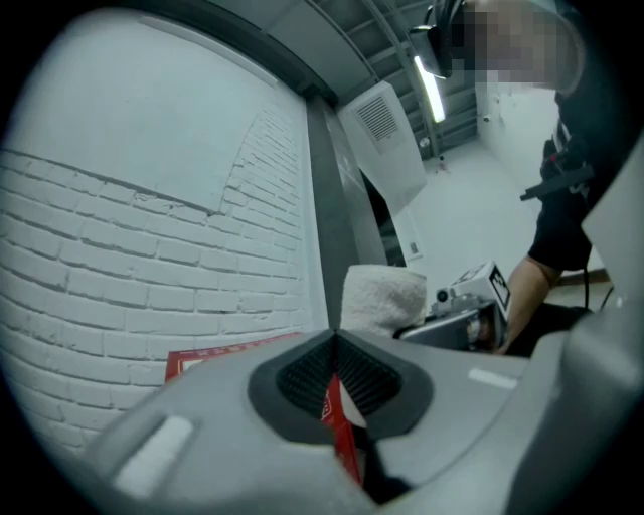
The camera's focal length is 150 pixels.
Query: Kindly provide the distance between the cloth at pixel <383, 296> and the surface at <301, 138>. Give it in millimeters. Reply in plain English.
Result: 1401 mm
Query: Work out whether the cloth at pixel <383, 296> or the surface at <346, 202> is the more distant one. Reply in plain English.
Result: The surface at <346, 202> is farther.
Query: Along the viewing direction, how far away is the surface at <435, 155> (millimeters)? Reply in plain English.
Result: Roughly 2816 mm from the viewpoint.
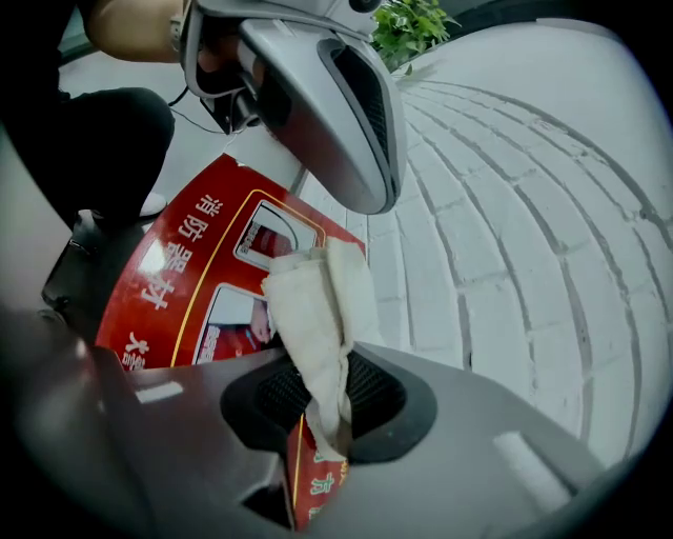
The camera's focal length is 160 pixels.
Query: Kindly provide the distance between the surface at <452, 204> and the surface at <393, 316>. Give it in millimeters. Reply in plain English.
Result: 187 mm
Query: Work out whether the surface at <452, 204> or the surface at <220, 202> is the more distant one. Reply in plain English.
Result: The surface at <452, 204> is farther.
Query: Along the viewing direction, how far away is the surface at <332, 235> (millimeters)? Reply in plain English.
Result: Roughly 171 mm from the viewpoint.
